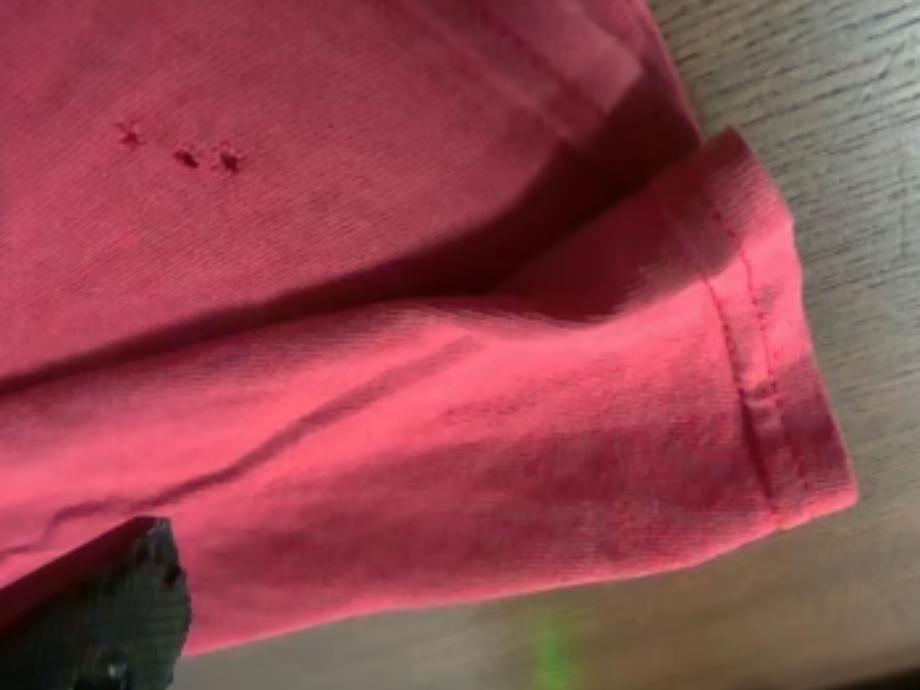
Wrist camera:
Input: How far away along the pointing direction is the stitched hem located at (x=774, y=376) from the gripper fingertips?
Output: 5.0 cm
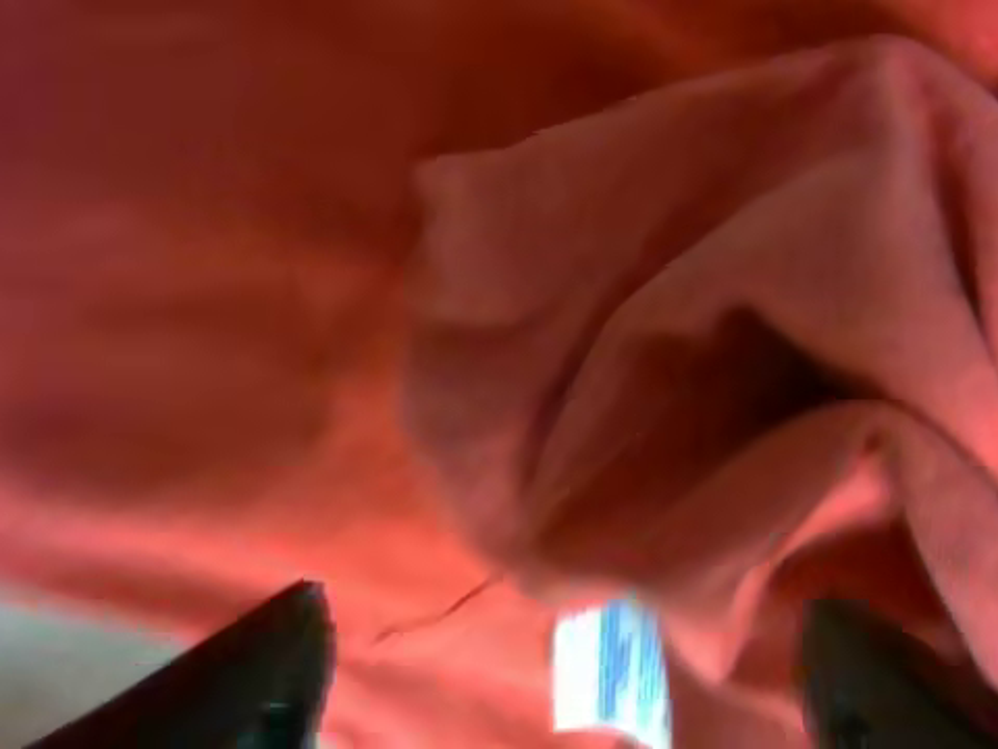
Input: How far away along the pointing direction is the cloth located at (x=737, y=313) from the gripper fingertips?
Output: 3.4 cm
